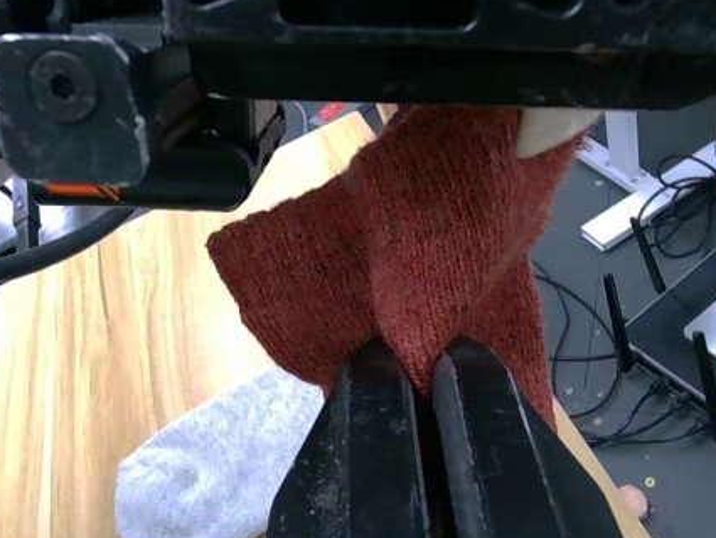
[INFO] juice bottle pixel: Not in frame.
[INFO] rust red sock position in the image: <405, 253>
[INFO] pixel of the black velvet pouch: Not in frame.
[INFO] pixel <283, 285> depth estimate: 9.2 cm.
